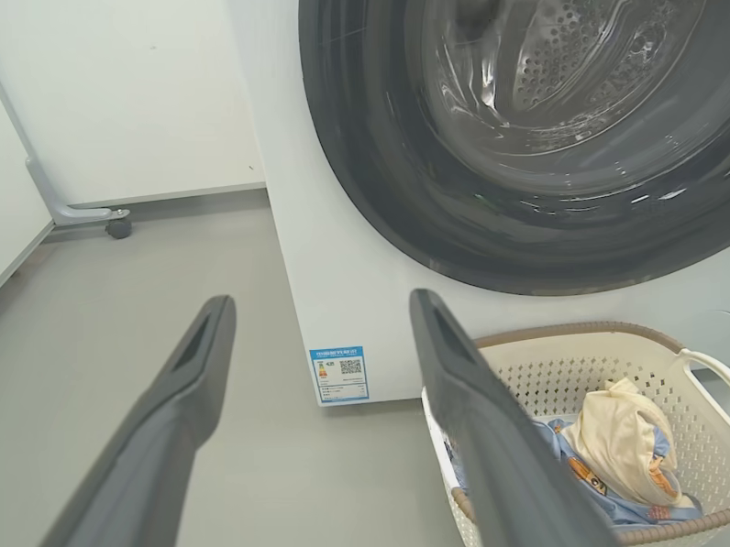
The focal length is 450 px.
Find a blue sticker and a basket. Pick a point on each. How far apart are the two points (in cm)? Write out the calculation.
Blue sticker: pixel (338, 363), depth ≈ 55.6 cm
Basket: pixel (555, 361), depth ≈ 53.0 cm
Difference across the image ≈ 25.5 cm
Depth difference = 55.6 - 53.0 = 2.6 cm
Straight-line distance = √(difference across the image² + depth difference²) = √(25.5² + 2.6²) = 25.6 cm
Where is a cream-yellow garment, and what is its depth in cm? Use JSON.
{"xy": [612, 432], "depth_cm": 44.8}
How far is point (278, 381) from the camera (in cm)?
68.4
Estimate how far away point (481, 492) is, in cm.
7.1
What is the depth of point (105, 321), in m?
0.852
